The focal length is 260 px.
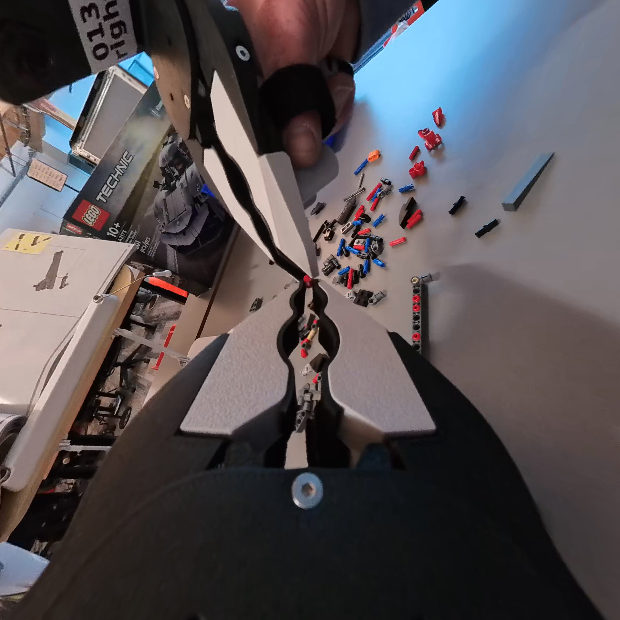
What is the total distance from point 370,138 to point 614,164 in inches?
10.94

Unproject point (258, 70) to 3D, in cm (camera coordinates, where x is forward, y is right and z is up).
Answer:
(12.5, -2.5, 11.5)

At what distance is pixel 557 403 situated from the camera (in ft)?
0.46

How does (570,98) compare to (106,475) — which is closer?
(106,475)

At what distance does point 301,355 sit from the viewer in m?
0.29

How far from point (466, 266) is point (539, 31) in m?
0.24

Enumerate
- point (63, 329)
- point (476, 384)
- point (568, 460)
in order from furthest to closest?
point (63, 329), point (476, 384), point (568, 460)

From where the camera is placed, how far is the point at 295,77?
12.0cm

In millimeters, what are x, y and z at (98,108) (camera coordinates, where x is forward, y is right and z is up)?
(681, -555, 527)

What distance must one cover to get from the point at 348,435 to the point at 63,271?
0.46 meters

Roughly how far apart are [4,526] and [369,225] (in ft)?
1.53

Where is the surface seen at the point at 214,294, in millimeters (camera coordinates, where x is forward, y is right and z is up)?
(557, -204, 32)

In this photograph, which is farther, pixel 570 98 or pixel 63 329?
pixel 63 329

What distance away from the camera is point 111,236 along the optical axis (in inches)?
18.09

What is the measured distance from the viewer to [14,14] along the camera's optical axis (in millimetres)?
99

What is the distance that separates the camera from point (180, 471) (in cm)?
5.6

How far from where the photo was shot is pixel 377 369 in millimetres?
80

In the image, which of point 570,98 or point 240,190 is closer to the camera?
point 240,190

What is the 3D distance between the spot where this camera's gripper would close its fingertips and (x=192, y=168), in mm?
580

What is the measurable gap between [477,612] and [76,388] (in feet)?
1.28

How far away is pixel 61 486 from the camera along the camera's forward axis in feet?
11.08

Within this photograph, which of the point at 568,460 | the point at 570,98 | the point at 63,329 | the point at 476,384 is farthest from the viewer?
the point at 63,329

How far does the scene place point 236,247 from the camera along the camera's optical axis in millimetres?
571

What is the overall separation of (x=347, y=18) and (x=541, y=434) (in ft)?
0.82

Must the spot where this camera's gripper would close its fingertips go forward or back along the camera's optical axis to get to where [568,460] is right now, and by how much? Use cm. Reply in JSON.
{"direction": "back", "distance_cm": 2.3}

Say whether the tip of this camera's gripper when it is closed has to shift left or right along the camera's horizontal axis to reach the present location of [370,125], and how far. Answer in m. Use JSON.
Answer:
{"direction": "right", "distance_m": 0.089}

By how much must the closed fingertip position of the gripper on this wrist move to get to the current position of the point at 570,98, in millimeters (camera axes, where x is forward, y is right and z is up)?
(45, 197, 144)
